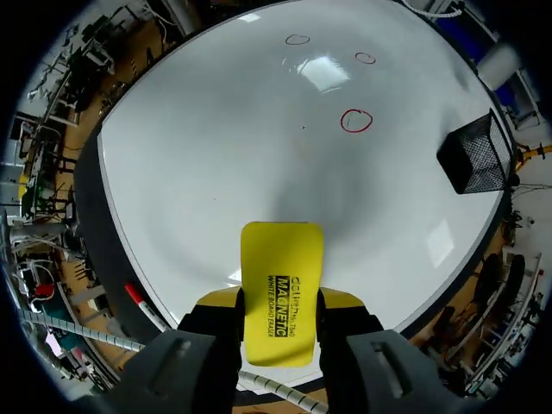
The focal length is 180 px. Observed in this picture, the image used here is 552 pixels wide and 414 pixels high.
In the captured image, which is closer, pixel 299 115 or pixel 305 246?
pixel 305 246

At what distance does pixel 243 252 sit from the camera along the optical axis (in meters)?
0.096

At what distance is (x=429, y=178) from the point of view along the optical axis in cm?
16.9

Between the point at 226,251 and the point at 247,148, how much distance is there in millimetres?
111

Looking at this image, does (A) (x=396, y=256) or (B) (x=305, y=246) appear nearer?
(B) (x=305, y=246)

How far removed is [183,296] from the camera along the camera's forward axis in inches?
7.45

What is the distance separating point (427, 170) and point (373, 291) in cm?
16.3

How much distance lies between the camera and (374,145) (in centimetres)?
17.4

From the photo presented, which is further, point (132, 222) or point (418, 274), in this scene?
point (132, 222)

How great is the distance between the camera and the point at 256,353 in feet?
0.286

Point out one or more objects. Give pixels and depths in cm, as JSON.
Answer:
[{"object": "eraser", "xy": [280, 289], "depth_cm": 9.2}, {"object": "red circles", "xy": [355, 121], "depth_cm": 17.5}]

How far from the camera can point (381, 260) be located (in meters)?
0.174

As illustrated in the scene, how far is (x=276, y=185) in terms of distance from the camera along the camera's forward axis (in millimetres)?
181

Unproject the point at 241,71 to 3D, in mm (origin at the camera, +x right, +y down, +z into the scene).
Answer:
(-52, -184, 183)

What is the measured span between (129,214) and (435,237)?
418mm

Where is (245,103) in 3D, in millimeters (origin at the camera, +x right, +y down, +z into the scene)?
(-41, -125, 183)

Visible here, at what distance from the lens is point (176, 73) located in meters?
0.190

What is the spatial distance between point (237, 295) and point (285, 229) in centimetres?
4.4
